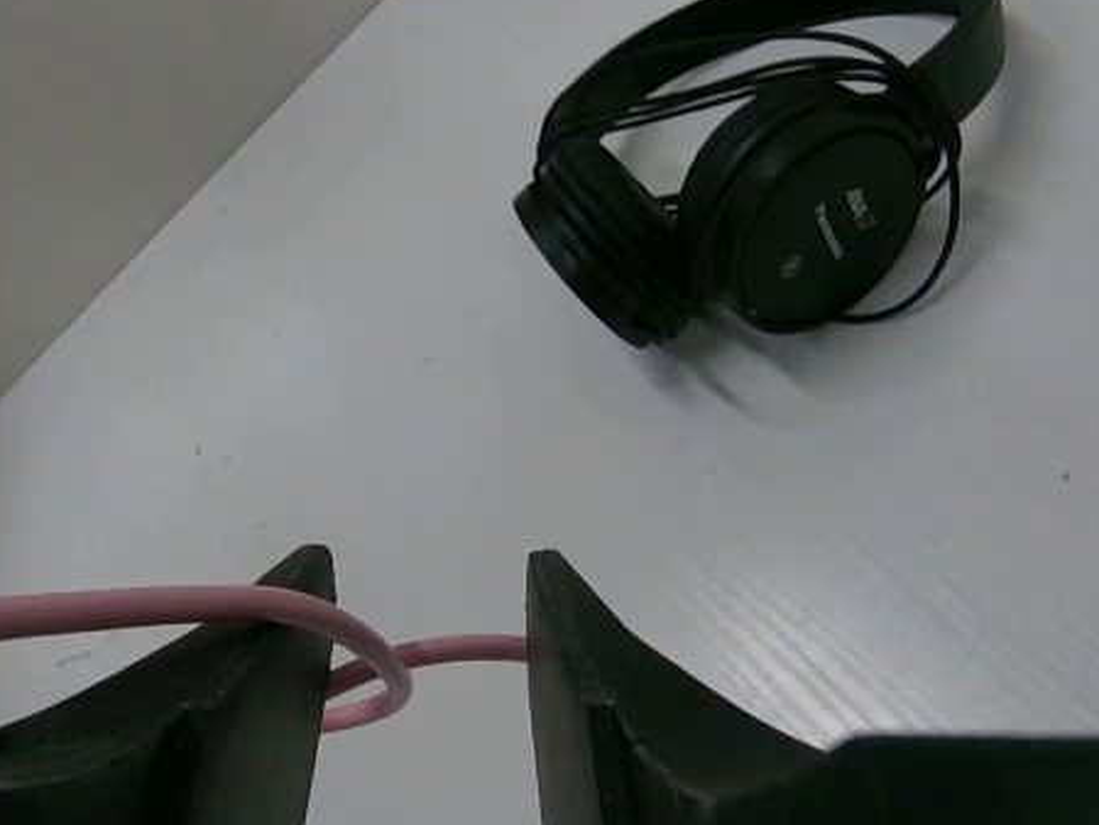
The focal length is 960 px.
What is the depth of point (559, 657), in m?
0.101
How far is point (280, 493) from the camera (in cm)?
40.6
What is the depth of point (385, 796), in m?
0.299
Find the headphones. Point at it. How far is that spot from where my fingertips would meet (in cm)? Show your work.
Where the fingertips would meet: at (426, 572), depth: about 14.9 cm
Headphones: at (794, 211), depth: about 25.9 cm
Ahead = object depth - fingertip depth = 25.9 - 14.9 = 11.0 cm
Right of the fingertips: about 9.5 cm
Down from the fingertips: about -8.3 cm
Distance = sqrt(ahead^2 + right^2 + down^2) = sqrt(11.0^2 + 9.5^2 + (-8.3)^2) = 16.7 cm
